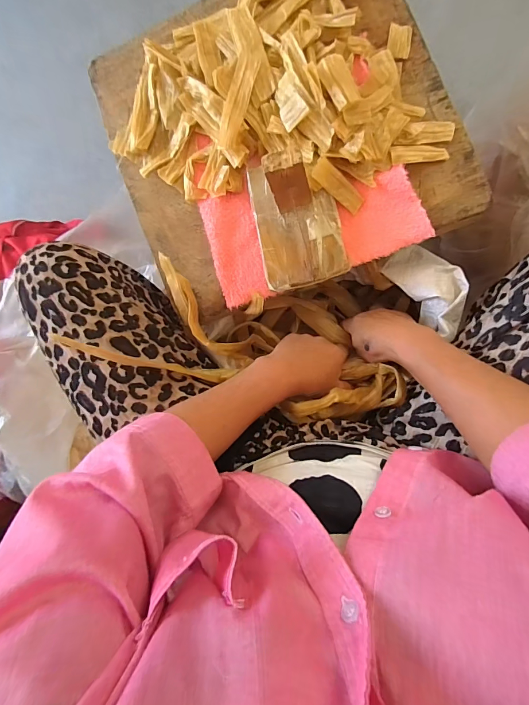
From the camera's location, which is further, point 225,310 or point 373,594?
point 225,310

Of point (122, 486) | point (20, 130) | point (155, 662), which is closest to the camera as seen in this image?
point (155, 662)

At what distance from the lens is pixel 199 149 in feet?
1.420

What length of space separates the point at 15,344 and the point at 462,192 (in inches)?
25.25

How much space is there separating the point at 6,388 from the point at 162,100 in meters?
0.447

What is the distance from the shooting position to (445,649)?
6.83 inches

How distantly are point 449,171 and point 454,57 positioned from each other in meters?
0.601

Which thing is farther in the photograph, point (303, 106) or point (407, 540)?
point (303, 106)

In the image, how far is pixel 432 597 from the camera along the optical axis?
0.191 meters

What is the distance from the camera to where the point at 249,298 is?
42.7 cm

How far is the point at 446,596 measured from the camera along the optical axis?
18.9cm

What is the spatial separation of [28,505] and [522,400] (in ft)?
1.185

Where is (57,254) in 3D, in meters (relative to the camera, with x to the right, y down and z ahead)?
(-0.224, -0.105, 0.399)

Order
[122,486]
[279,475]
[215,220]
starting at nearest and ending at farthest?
[122,486]
[279,475]
[215,220]

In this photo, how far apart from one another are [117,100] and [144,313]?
0.917 ft

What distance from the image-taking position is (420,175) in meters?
0.399

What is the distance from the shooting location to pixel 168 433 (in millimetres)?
298

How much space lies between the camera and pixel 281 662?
0.172m

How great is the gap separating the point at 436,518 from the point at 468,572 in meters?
0.036

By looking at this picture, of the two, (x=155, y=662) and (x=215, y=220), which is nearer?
(x=155, y=662)

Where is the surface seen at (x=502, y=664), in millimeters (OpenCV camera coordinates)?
(104, 136, 161)

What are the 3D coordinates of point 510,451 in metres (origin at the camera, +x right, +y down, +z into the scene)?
(0.176, 0.070, 0.264)

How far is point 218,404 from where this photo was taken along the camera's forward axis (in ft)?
1.117
